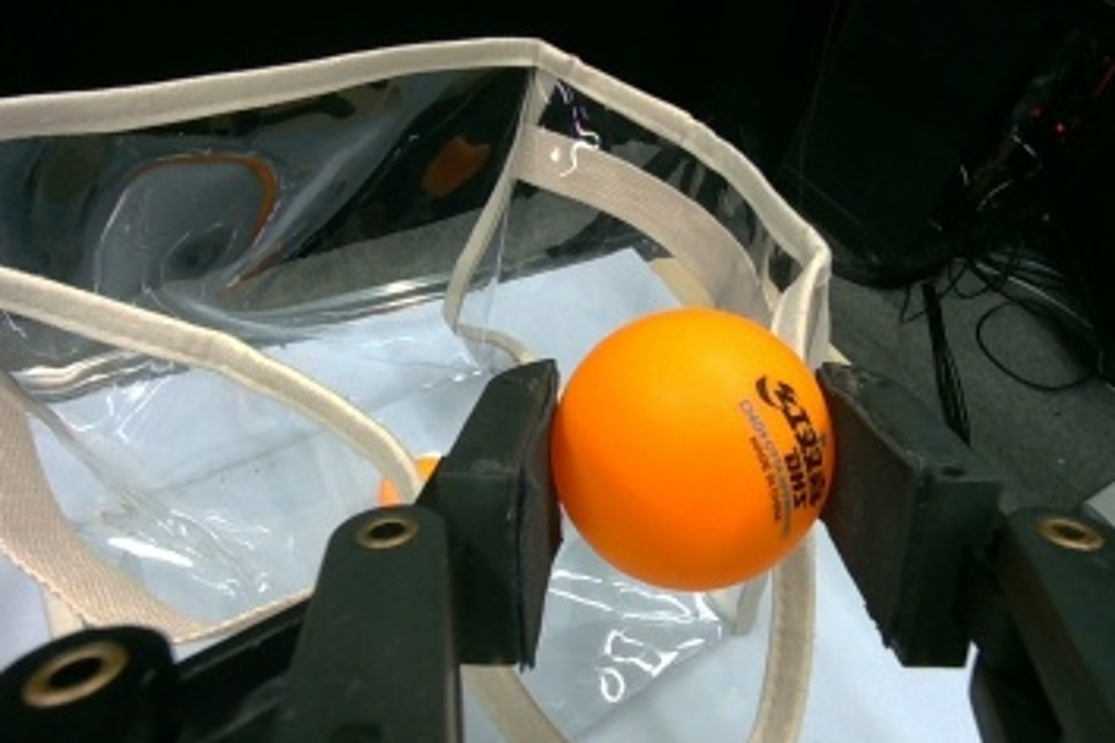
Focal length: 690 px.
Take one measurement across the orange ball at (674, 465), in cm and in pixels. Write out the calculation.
Real size ≈ 3.8 cm
Edge pixels: (592, 548), (793, 348)
Apparent size = sqrt((793 - 592)^2 + (548 - 348)^2) = 284 px
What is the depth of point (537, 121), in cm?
30.5
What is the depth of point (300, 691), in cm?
4.9
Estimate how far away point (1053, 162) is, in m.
1.639
